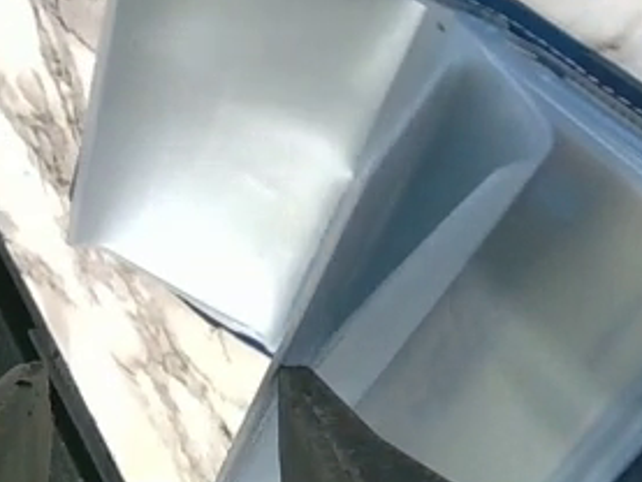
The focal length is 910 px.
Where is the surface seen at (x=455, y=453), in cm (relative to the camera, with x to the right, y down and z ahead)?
(2.7, 4.3, 18.7)

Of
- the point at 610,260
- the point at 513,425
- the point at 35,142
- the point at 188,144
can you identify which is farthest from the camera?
the point at 35,142

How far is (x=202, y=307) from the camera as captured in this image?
216mm

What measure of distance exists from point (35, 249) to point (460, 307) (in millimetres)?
185

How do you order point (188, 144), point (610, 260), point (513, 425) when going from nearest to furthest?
point (610, 260), point (513, 425), point (188, 144)

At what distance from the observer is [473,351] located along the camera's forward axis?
181 mm

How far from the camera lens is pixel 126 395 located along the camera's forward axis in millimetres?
291

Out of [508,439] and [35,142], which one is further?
[35,142]

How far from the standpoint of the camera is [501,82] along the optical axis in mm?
163

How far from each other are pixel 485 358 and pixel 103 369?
0.522ft

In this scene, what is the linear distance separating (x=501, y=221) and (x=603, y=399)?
36 mm

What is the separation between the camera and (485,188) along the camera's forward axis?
16.3cm

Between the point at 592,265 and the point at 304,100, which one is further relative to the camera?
the point at 304,100

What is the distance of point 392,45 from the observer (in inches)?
6.72

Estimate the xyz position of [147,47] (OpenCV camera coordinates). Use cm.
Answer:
(-3.5, -3.9, 18.0)

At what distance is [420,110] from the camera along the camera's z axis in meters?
0.168

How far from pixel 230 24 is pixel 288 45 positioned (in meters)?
0.012

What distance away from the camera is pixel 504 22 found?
168mm

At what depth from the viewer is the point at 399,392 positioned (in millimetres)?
197

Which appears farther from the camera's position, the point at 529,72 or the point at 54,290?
the point at 54,290

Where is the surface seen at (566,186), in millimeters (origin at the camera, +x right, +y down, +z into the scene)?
(41, -9, 161)

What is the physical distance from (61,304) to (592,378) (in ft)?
0.662

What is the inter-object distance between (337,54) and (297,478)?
0.095 meters
